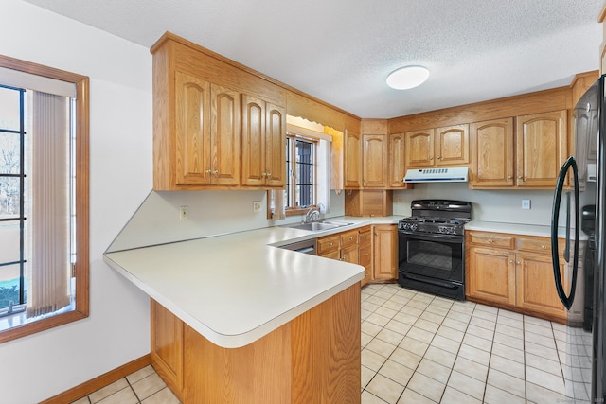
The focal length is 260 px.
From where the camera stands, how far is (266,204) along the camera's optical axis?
9.12 ft

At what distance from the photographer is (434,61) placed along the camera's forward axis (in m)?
2.07

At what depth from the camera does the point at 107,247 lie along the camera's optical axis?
1729 millimetres

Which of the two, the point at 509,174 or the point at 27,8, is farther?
the point at 509,174

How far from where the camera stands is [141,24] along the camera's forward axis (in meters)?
1.61

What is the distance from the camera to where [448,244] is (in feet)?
9.73

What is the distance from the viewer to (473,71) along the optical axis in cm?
224

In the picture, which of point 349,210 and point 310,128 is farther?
point 349,210

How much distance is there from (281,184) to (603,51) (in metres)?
2.36

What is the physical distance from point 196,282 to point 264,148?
56.4 inches

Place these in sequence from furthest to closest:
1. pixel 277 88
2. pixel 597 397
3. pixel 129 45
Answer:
pixel 277 88
pixel 129 45
pixel 597 397

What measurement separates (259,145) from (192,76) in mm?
716

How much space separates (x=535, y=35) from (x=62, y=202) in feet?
10.7

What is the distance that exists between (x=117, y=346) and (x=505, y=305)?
3561mm

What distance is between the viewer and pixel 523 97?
2781 millimetres

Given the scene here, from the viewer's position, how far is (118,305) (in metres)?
1.77

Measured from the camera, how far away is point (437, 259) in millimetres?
3037

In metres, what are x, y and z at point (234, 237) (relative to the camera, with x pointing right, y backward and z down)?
(-0.60, -2.24, 0.31)

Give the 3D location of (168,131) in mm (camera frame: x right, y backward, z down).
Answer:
(-915, -1741, -482)

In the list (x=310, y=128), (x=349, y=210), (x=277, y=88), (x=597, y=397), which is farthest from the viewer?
(x=349, y=210)

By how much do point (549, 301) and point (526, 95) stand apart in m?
2.12

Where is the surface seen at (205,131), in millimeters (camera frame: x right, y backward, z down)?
(-710, -1879, -520)

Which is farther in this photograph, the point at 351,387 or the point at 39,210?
the point at 39,210
